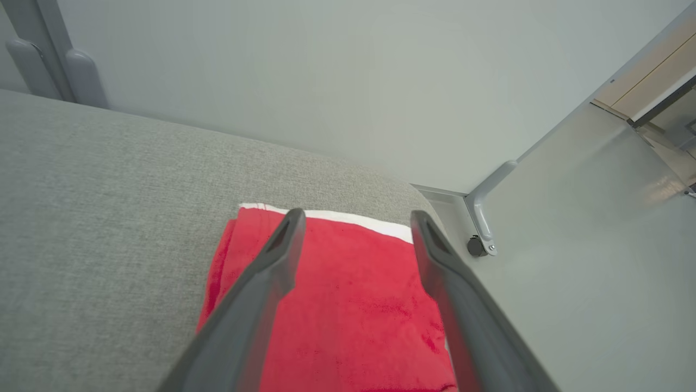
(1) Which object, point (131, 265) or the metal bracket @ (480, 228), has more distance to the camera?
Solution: The metal bracket @ (480, 228).
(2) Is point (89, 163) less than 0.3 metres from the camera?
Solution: Yes.
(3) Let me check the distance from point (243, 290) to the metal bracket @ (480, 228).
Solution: 0.689 metres.
